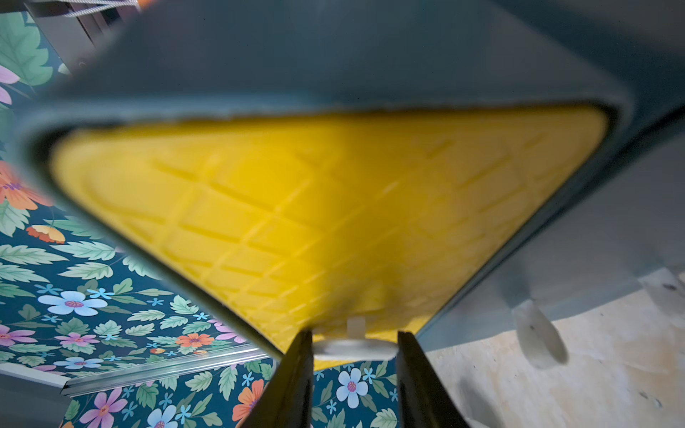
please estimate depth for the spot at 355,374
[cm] 72.2 centimeters.
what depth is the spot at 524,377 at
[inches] 10.2 inches.
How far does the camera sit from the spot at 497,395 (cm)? 30.7 centimeters.
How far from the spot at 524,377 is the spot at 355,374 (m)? 0.579 meters.
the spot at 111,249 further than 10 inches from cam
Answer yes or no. Yes.
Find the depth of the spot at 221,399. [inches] 26.3 inches.
